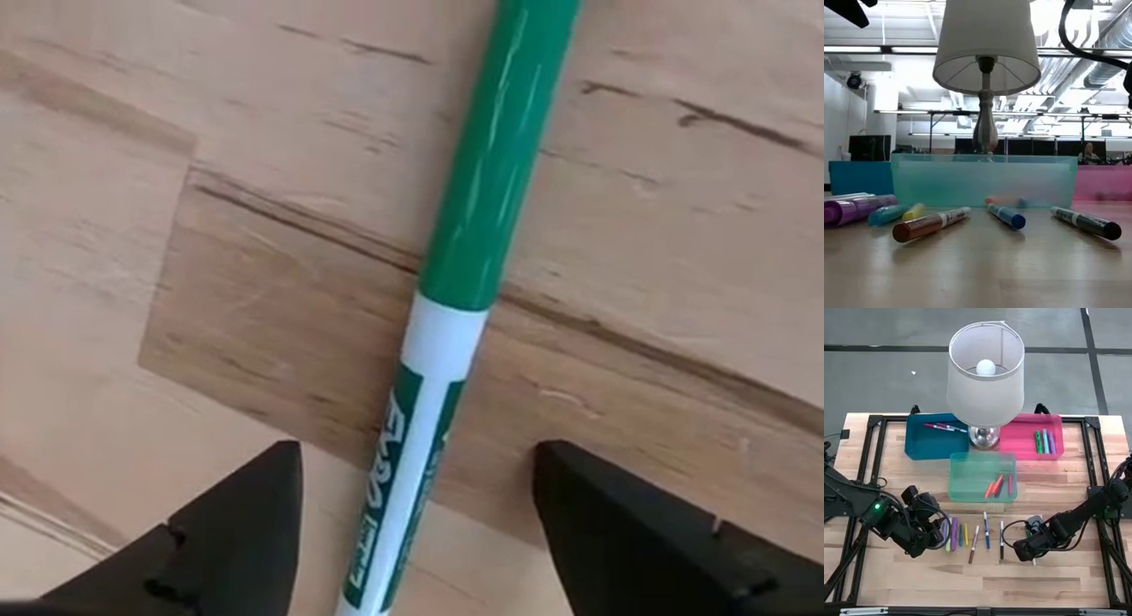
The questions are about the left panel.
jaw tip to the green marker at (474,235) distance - 4.2 centimeters.
